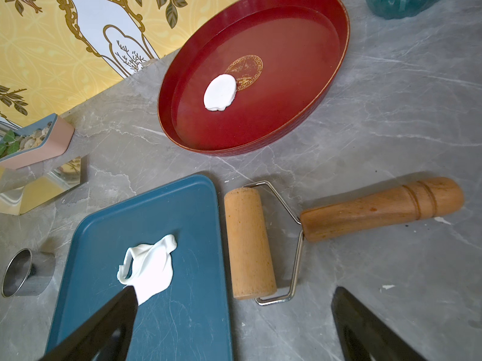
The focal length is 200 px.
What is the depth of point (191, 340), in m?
0.207
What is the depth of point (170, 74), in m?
0.384
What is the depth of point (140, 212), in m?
0.308
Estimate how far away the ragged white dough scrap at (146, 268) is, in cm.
26.3
